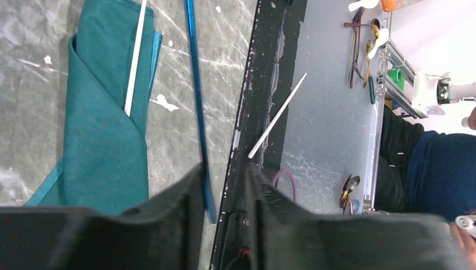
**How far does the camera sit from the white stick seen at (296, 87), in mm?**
491 millimeters

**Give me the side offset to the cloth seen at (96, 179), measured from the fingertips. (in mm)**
Left 144 millimeters

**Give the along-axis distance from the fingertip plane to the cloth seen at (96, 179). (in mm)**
44 millimeters

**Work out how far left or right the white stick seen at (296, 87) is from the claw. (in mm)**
Right 123 millimeters

